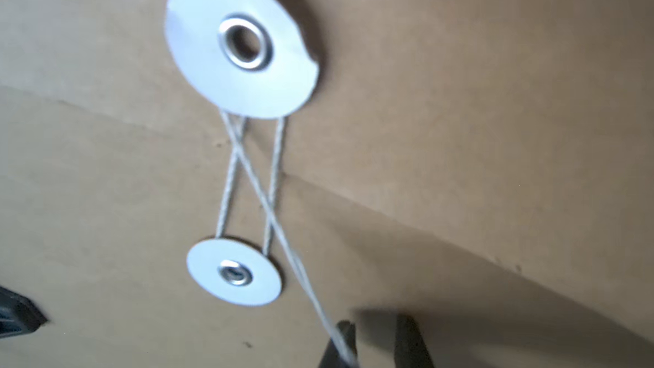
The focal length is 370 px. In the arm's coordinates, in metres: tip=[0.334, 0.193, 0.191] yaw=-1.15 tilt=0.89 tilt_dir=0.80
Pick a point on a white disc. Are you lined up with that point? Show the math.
White disc: at (222, 260)
Where the gripper would land if it went straight down: (381, 343)
Gap right in the image ≈ -0.033 m
Gap up in the image ≈ 0.018 m
Image right, in the arm's axes = (cos(yaw), sin(yaw)) = (cos(-1.15), sin(-1.15)) = (0.408, -0.913)
Image up, in the arm's axes = (-sin(yaw), cos(yaw)) = (0.913, 0.408)
Move = gap right × image right + gap up × image up = -0.033 × (0.408, -0.913) + 0.018 × (0.913, 0.408) = (0.003, 0.037) m
Goal = tip + move = (0.334, 0.193) + (0.003, 0.037) = (0.337, 0.230) m
Distance to move = √(0.003² + 0.037²) = 0.037 m
Lined up (within 0.02 m)? 0.037 ≥ 0.02, so no
